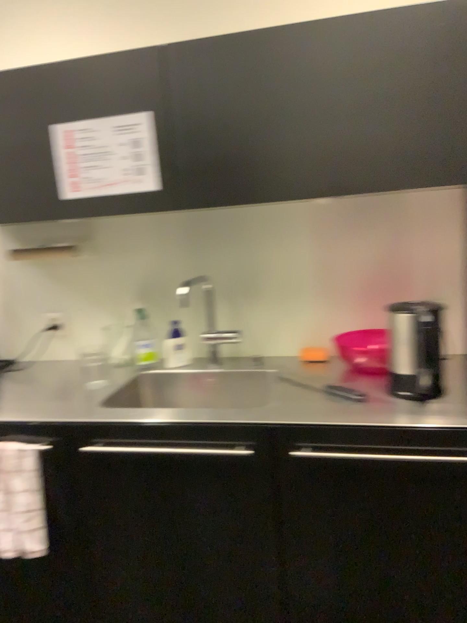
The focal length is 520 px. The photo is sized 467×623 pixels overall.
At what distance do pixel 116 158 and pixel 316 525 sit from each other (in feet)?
3.78

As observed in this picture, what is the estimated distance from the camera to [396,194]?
1.70 meters

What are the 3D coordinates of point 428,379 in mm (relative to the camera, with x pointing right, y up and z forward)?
(507, -194, 1352)

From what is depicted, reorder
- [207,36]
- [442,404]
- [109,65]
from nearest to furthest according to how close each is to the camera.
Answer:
[442,404] → [109,65] → [207,36]

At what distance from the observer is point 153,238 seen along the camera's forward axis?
1.91 meters

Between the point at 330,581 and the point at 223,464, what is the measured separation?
1.32ft

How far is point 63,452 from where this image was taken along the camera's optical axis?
4.68ft

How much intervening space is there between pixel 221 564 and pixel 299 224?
1079mm

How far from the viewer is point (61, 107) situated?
5.00 feet

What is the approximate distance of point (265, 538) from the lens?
4.44 ft

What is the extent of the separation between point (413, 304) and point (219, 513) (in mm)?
791

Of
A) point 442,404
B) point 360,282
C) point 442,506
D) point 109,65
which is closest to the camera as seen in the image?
point 442,506

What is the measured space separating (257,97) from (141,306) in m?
0.89

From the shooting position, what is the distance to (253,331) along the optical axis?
189 cm

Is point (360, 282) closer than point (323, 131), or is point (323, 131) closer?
point (323, 131)

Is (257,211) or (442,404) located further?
(257,211)

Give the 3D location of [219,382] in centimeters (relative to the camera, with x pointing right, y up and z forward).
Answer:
(-5, -26, 175)

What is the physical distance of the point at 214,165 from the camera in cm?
146

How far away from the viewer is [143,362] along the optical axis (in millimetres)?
1961

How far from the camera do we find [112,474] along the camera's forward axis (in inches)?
55.0

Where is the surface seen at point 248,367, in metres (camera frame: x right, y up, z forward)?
(0.06, -0.22, 1.84)

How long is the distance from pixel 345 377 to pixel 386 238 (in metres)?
0.48

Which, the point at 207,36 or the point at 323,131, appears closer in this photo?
the point at 323,131
